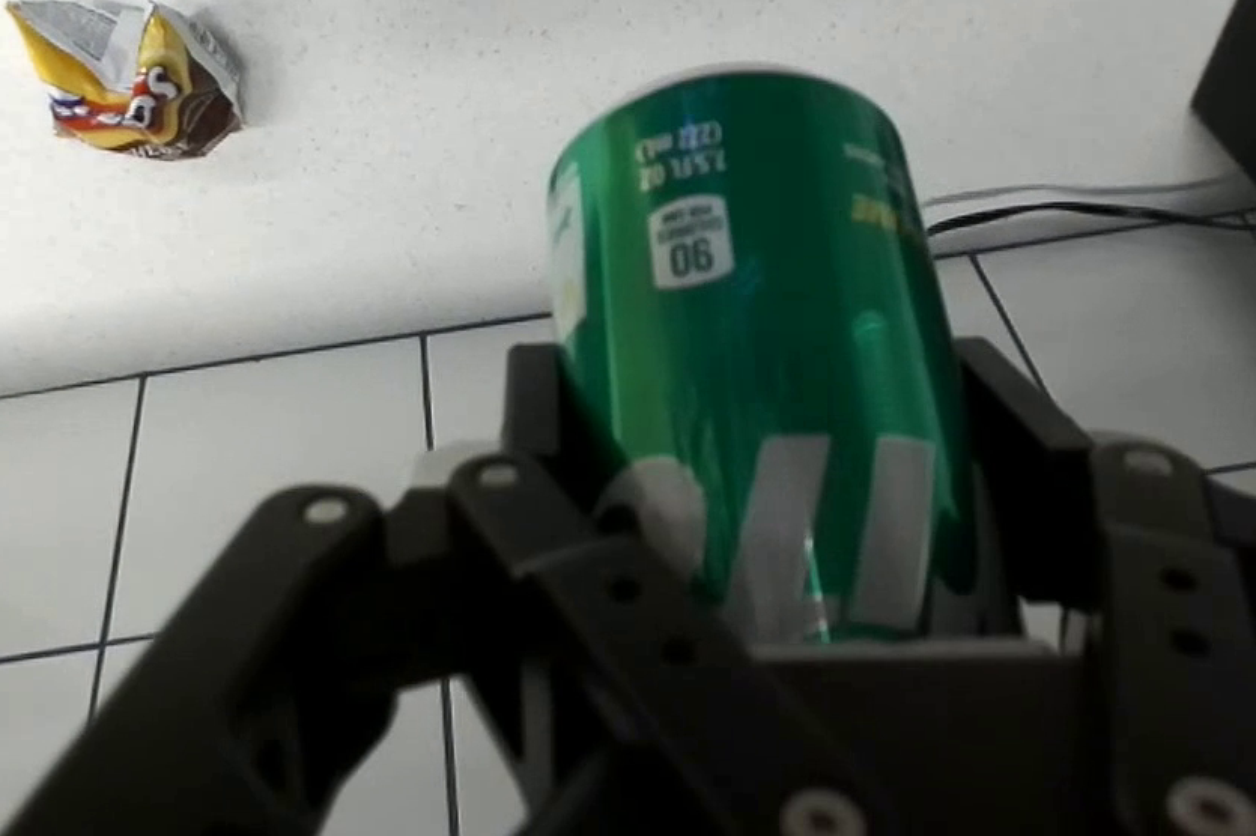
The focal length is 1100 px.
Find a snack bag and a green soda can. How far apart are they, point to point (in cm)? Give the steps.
Snack bag: at (134, 63), depth: about 52.5 cm
Green soda can: at (749, 311), depth: about 13.3 cm
Difference in the image plane: about 24.7 cm
Depth difference = 52.5 - 13.3 = 39.2 cm
Distance = sqrt(difference in the image plane^2 + depth difference^2) = sqrt(24.7^2 + 39.2^2) = 46.3 cm
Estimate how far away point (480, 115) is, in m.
0.653
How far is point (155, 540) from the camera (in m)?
0.695
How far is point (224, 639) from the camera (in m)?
0.097
